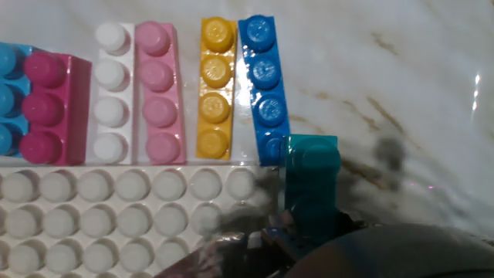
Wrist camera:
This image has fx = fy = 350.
What is the camera-relative position of the baseplate, in cm, with the axes x right, y down, z forward?
=> (-12.1, 7.4, 31.2)
